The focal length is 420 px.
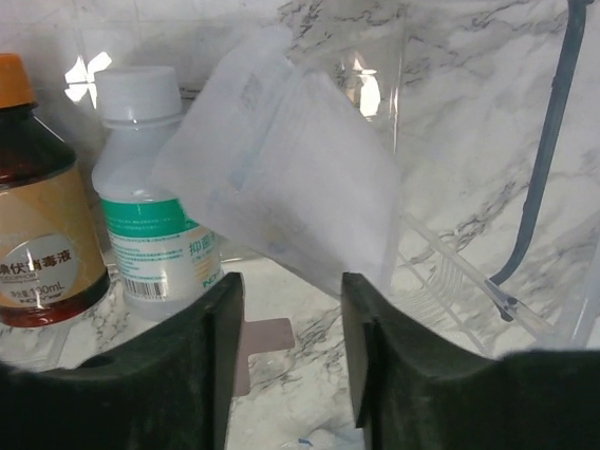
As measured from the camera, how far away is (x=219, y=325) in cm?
10.1

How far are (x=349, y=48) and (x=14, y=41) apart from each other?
5.39 inches

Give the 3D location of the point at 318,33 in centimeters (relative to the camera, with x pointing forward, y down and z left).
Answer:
(18.5, -8.6, -0.8)

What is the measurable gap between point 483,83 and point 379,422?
0.194 m

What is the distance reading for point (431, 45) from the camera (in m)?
0.198

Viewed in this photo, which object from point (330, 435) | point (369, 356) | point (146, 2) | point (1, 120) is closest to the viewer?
point (369, 356)

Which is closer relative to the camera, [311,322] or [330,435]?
[311,322]

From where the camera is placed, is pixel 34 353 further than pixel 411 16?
Yes

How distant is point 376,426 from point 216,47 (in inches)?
6.36

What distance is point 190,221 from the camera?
0.539ft

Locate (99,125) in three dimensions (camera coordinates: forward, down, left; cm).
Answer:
(18.2, -4.3, 8.7)

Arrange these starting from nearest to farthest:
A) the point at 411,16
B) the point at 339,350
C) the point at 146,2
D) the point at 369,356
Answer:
the point at 369,356
the point at 146,2
the point at 411,16
the point at 339,350

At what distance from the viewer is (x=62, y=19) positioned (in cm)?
16.4

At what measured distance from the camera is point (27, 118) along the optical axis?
0.497ft

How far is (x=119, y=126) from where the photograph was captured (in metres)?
0.149

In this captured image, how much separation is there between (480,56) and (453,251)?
113 millimetres

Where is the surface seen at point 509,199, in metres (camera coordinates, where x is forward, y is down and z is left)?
(0.248, -0.016, -0.127)

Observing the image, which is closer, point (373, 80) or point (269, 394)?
point (373, 80)

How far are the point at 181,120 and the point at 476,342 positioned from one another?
10.02 inches

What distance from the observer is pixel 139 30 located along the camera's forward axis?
0.171 m

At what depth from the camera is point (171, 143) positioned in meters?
0.156

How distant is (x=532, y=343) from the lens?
31.2cm
